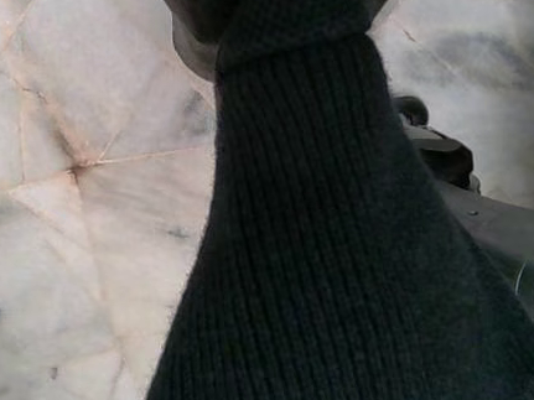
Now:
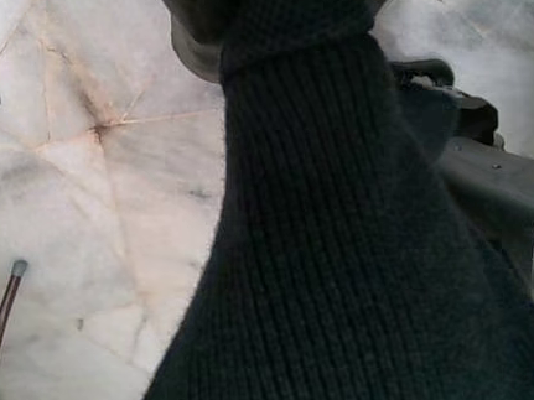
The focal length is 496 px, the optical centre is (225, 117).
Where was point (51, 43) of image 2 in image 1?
[26, 83]
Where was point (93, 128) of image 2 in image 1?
[69, 168]
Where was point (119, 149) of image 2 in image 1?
[96, 189]
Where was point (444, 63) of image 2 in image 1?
[418, 100]
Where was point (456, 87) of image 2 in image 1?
[431, 125]
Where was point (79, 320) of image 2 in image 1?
[53, 368]
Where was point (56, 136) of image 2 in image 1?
[30, 177]
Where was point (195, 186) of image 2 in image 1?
[174, 226]
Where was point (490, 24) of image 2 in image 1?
[460, 61]
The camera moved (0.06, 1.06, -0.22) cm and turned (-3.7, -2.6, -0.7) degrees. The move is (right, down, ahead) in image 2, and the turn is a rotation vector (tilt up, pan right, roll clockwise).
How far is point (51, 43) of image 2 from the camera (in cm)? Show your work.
Same point in image 1: (26, 83)
Lens distortion: small
Without the rotation = (26, 83) rotated by (3.7, 2.6, 0.7) degrees = (51, 49)
Disparity in y = 49 - 43 = 6 px, too small to triangulate
Depth by eye ≈ 81.6 cm
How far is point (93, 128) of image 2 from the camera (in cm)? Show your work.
Same point in image 1: (69, 168)
Lens distortion: small
Without the rotation = (69, 168) rotated by (3.7, 2.6, 0.7) degrees = (94, 134)
Disparity in y = 134 - 128 = 6 px, too small to triangulate
Depth by eye ≈ 86.0 cm
